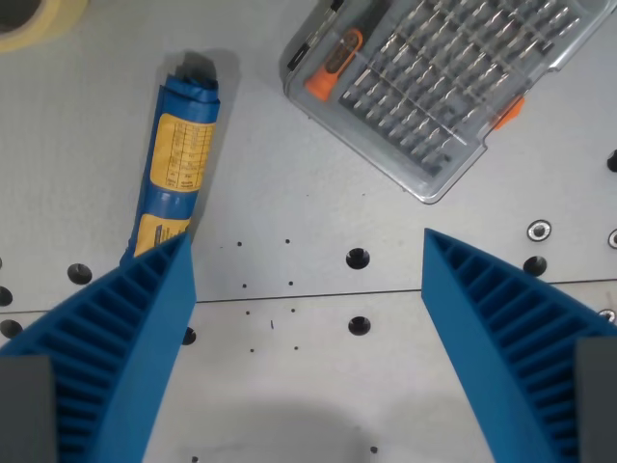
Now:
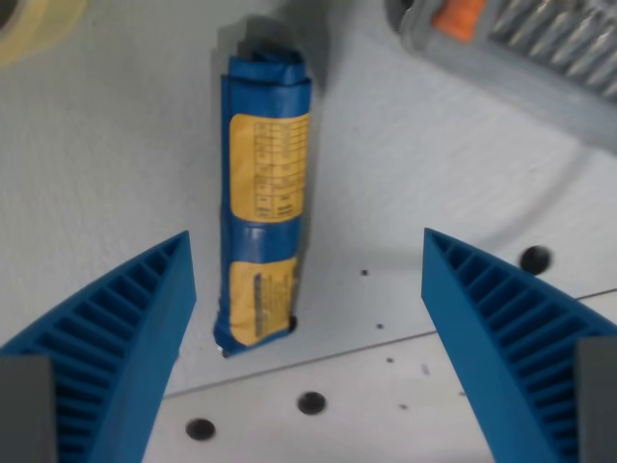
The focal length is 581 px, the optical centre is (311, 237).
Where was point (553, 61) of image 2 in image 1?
[379, 125]
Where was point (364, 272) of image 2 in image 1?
[239, 243]
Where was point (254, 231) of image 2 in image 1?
[163, 194]
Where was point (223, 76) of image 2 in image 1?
[161, 86]
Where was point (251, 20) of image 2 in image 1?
[188, 53]
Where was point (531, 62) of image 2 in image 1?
[366, 123]
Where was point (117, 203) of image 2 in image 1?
[68, 156]
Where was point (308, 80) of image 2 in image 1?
[218, 102]
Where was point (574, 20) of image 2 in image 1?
[394, 101]
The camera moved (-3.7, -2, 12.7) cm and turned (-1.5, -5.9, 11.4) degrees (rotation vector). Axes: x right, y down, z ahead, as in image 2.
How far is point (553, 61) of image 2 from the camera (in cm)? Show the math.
Match in image 1: (379, 125)
Lens distortion: small
Without the rotation = (379, 125) rotated by (1.5, 5.9, -11.4) degrees = (415, 90)
Shift in x = 415 - 553 = -138 px
Pixels from centre = 415 - 311 = 104 px
Depth = (focal length * move right - pixels from centre * move ahead) / shift = (581 * (-3.7) - 104 * 12.7) / (-138) = (-2149.7 - 1320.8) / (-138) = -3470.5 / (-138) = 25.1 cm
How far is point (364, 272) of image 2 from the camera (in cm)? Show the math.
Match in image 1: (239, 243)
Lens distortion: small
Without the rotation = (239, 243) rotated by (1.5, 5.9, -11.4) degrees = (300, 236)
Shift in x = 300 - 364 = -64 px
Pixels from centre = 300 - 311 = -11 px
Depth = (focal length * move right - pixels from centre * move ahead) / shift = (581 * (-3.7) - (-11) * 12.7) / (-64) = (-2149.7 - (-139.7)) / (-64) = -2010 / (-64) = 31.4 cm
